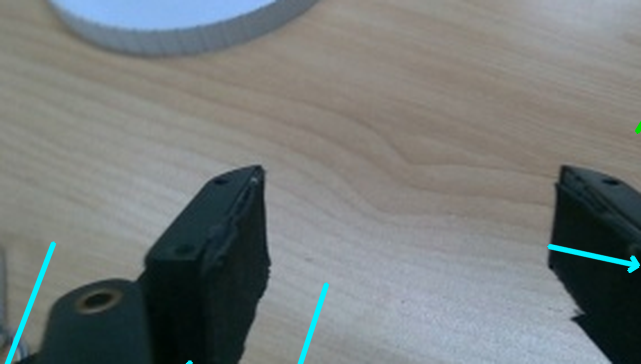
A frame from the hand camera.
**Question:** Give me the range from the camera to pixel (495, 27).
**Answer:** Pixel (495, 27) appears at a camera distance of 23 centimeters.

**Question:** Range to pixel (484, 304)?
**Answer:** The z-distance from the camera to pixel (484, 304) is 16 centimeters.

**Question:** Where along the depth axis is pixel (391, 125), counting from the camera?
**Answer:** The estimated depth of pixel (391, 125) from the camera is 21 centimeters.

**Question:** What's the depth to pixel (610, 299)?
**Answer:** In this image, the depth of pixel (610, 299) is roughly 8 centimeters.

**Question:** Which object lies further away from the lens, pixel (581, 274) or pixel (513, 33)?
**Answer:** Between pixel (581, 274) and pixel (513, 33), the one lying at greater depth is pixel (513, 33).

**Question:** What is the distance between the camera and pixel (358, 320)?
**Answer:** The camera is separated from pixel (358, 320) by 17 centimeters.

